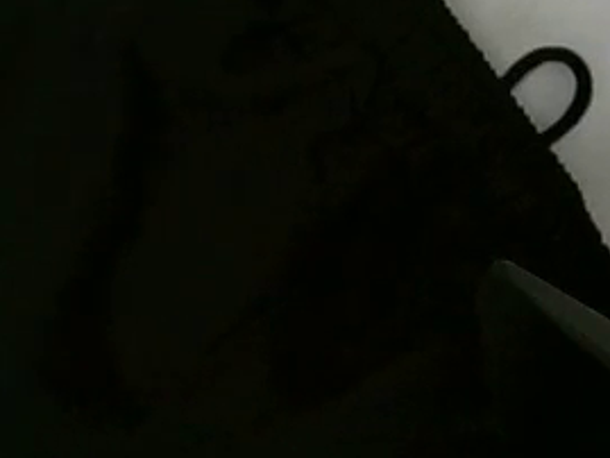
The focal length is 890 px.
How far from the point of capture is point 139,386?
11.92 inches

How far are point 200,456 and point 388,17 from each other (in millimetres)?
160

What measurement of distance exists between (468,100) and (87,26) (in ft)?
0.408

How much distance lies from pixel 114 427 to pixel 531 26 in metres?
0.193

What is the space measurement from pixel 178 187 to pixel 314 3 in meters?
0.074

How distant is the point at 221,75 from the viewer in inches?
11.19

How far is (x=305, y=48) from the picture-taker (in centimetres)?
28.3

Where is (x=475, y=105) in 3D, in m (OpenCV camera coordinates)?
(0.054, -0.040, 0.285)

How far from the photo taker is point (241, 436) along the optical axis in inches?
11.99

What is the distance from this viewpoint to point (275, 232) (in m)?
0.293

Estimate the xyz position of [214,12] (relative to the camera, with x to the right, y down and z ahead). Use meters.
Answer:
(-0.029, -0.069, 0.280)

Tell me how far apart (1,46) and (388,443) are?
0.183 metres

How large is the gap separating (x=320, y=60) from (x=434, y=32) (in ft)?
0.121

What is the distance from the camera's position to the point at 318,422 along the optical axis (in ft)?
0.996

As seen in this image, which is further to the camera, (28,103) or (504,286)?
(28,103)

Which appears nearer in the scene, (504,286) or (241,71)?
(504,286)

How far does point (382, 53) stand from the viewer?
0.926ft

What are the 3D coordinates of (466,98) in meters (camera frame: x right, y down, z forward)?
(0.051, -0.042, 0.285)

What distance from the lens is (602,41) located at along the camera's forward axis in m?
0.286

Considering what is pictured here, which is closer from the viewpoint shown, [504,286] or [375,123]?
[504,286]

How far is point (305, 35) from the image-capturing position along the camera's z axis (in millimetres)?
282
